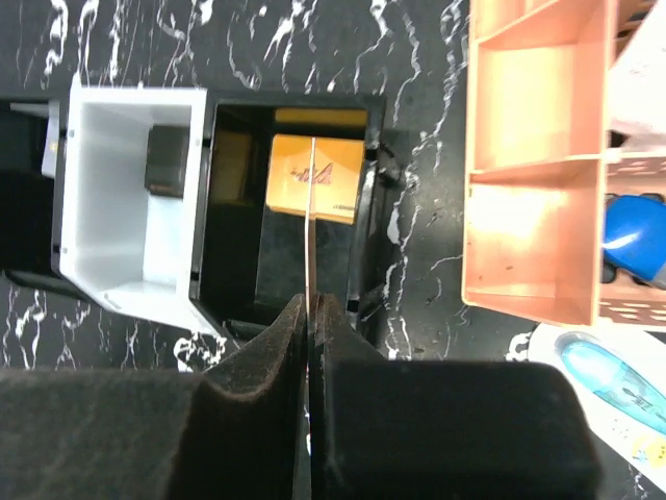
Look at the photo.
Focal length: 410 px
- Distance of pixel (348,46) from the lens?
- Maybe 0.313 m.
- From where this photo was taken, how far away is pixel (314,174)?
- Looks like 0.307 m.
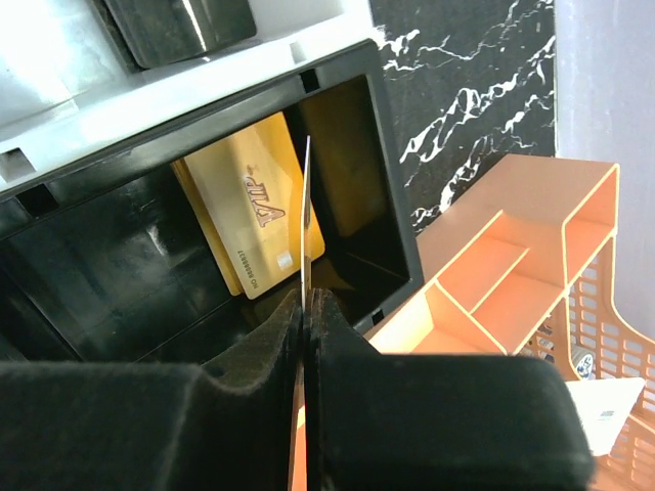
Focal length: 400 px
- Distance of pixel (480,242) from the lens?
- Maybe 0.319 m.
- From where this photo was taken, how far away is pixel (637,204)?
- Looks like 0.400 m.
